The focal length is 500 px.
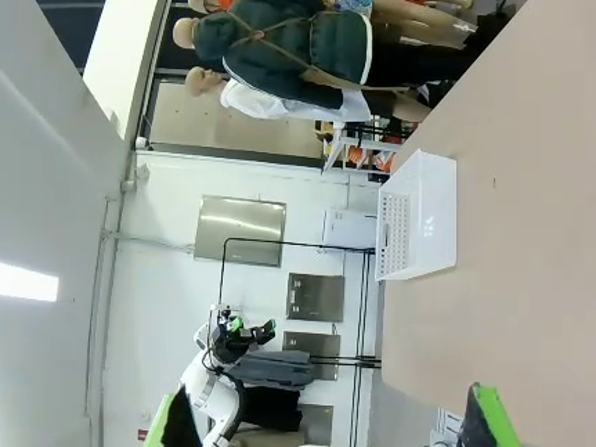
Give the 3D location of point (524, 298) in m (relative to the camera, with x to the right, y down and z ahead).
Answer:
(0.288, 0.093, 0.589)

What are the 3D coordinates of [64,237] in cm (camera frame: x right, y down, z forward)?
(-154.5, 7.9, 308.3)

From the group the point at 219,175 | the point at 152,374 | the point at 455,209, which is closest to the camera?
the point at 455,209

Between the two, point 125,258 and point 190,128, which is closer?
point 125,258

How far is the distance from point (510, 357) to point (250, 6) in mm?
1921

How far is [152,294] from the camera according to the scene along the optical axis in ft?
13.274

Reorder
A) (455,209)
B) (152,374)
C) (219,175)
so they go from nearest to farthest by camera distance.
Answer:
1. (455,209)
2. (152,374)
3. (219,175)

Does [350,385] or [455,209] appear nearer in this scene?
[455,209]

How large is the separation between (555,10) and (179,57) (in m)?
4.441

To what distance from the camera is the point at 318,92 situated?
223.1 cm

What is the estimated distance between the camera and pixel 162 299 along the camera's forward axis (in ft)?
13.274

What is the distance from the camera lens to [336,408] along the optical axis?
4028 mm

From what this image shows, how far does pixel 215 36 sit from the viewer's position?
6.531ft

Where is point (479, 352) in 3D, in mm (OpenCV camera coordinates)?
(267, 189, 694)

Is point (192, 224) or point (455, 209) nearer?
point (455, 209)

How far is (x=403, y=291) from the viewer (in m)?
1.104

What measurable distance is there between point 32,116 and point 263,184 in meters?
2.255

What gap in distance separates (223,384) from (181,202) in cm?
319.5

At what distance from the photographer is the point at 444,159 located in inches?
33.08

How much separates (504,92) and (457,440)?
28.95 inches

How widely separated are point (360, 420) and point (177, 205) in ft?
7.888

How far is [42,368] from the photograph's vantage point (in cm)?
276.8

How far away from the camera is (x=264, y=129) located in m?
4.544
